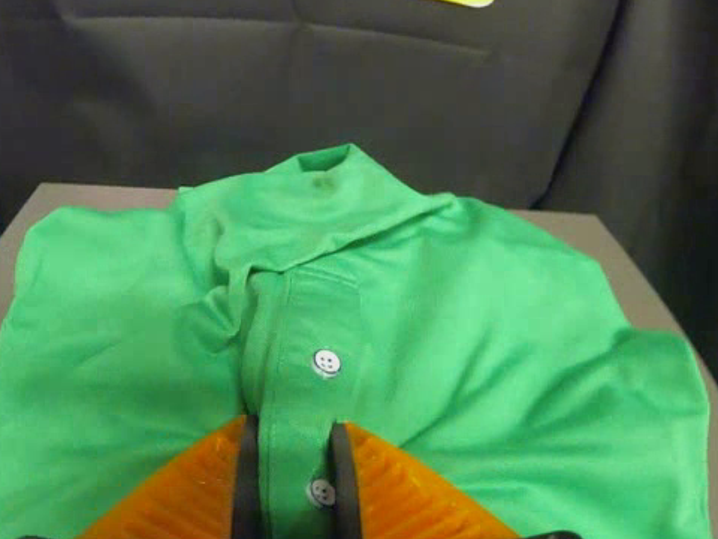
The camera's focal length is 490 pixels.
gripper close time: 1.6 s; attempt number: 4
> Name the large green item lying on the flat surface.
A shirt
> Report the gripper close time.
1.6 s
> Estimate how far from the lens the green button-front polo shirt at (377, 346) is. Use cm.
I'd estimate 17.9 cm.
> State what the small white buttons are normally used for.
Fastening clothing
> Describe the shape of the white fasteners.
They are round and flat, like small discs.
